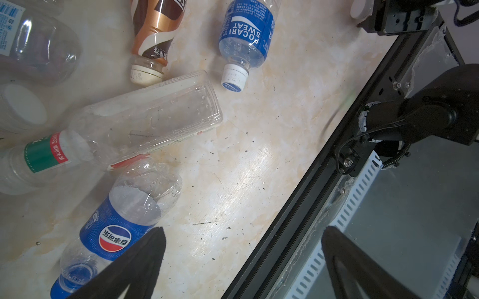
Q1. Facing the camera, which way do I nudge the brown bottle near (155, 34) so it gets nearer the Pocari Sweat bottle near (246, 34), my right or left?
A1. Left.

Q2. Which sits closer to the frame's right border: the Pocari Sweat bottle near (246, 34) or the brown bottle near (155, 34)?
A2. The Pocari Sweat bottle.

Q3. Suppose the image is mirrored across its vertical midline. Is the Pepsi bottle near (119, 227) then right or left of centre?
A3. Right.

